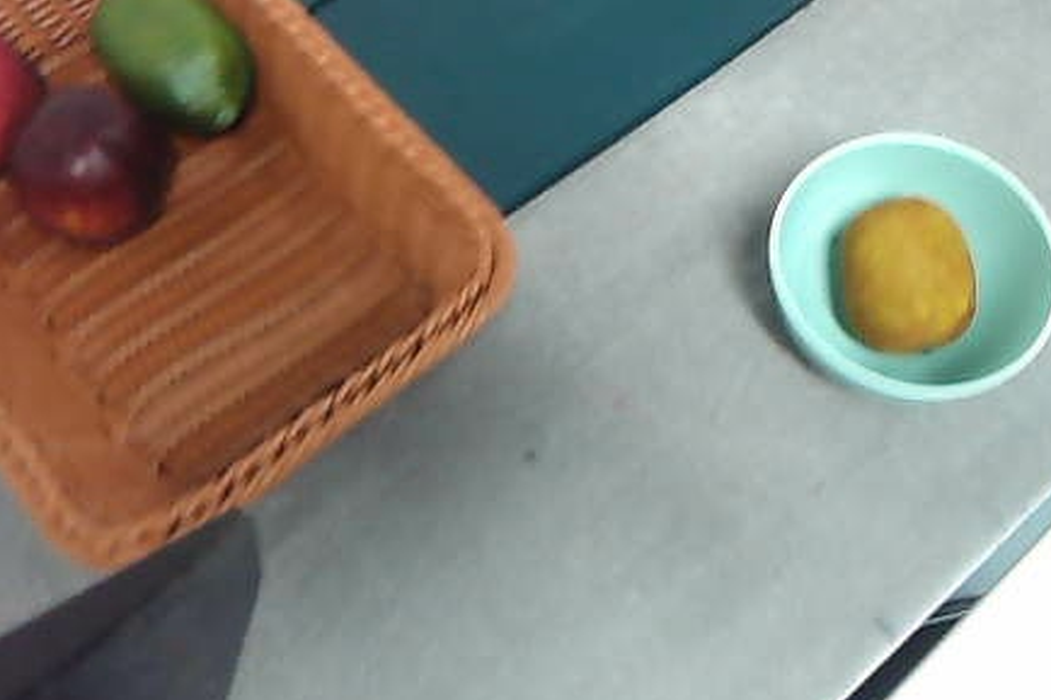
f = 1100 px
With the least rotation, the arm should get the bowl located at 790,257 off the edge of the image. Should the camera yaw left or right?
left
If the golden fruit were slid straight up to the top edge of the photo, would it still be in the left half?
no
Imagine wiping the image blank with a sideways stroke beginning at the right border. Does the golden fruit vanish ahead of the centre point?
yes
